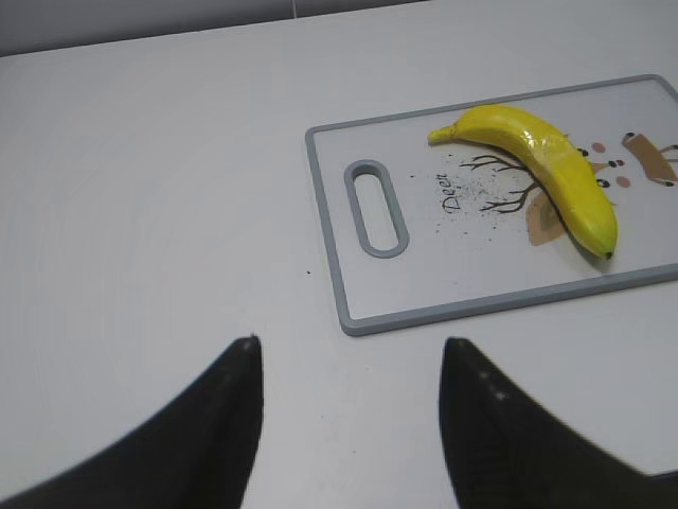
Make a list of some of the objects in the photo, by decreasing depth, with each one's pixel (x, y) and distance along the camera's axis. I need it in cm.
1. yellow banana: [569, 179]; 41.1 cm
2. white cutting board: [455, 258]; 40.6 cm

